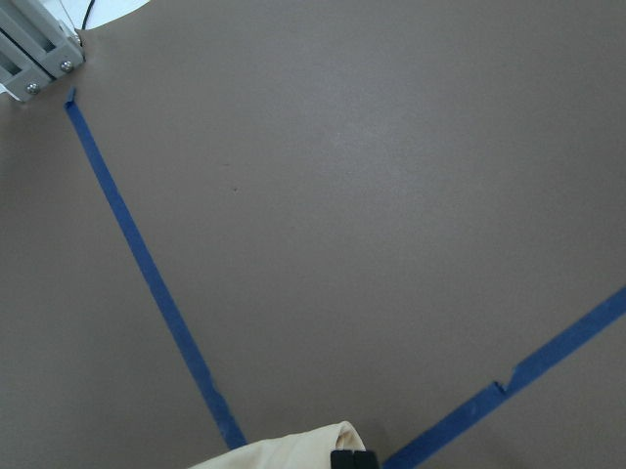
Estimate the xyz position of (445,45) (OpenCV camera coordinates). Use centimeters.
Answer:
(8.9, -12.7, 30.7)

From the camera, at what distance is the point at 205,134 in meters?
0.32

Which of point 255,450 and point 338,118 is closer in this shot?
point 255,450

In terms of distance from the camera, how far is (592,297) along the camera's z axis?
0.23 m

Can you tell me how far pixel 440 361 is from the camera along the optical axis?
0.23 m

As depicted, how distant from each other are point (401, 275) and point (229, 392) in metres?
0.12

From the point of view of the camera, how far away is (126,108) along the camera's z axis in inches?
13.76

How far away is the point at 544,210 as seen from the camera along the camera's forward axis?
0.25 m

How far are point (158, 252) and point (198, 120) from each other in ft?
0.34

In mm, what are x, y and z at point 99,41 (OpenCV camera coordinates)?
(-183, -164, 385)

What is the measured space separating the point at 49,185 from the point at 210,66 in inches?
5.91

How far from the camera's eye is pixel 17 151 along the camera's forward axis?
35.8 centimetres

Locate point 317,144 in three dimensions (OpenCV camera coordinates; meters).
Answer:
(0.002, -0.059, 0.299)

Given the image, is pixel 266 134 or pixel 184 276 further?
pixel 266 134

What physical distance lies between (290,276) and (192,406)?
9.1cm

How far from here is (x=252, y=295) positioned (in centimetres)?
26.8

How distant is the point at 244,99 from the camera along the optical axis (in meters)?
0.33

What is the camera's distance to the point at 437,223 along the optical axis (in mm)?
260

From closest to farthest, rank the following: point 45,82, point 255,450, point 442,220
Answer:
point 255,450 → point 442,220 → point 45,82

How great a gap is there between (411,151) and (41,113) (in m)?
0.30

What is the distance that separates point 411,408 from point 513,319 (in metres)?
0.07

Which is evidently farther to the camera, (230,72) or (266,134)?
(230,72)

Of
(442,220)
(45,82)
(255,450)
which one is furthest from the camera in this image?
(45,82)
